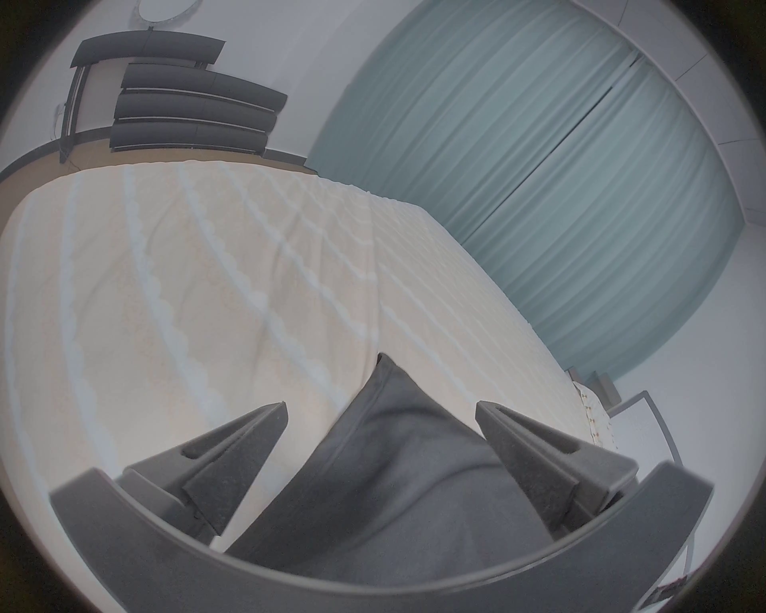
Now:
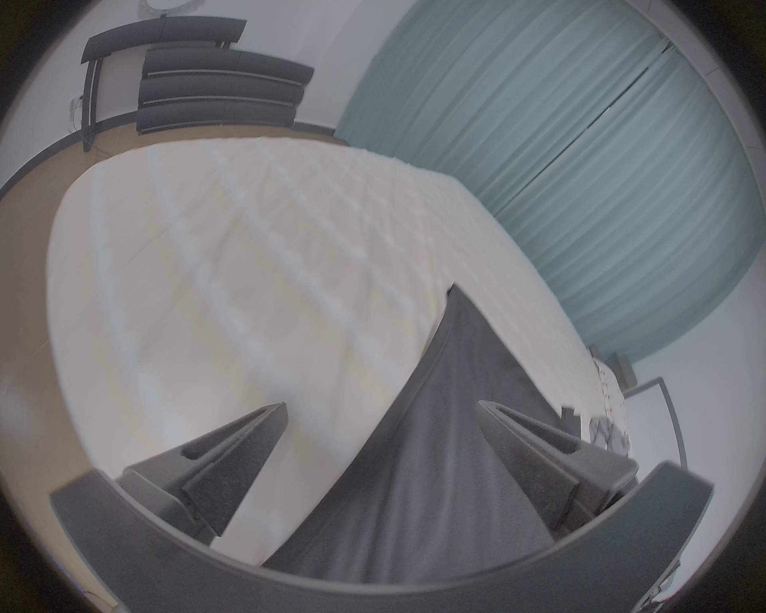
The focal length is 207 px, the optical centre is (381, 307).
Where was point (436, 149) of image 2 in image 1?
[404, 178]
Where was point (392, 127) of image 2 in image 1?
[362, 157]
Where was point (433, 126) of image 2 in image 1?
[401, 155]
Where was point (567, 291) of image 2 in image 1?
[542, 314]
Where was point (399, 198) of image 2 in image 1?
[343, 226]
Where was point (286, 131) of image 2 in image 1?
[256, 159]
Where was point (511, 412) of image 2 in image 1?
on the gripper
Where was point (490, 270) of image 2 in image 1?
[454, 305]
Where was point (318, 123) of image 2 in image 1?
[288, 152]
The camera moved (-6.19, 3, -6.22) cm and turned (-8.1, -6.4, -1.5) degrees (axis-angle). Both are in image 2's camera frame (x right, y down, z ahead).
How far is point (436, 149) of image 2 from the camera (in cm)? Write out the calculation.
Same point in image 1: (404, 178)
Lens distortion: too large to triangulate
Depth by eye ≈ 127.0 cm
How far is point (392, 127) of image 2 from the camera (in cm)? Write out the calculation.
Same point in image 1: (362, 157)
Lens distortion: too large to triangulate
Depth by eye ≈ 136.7 cm
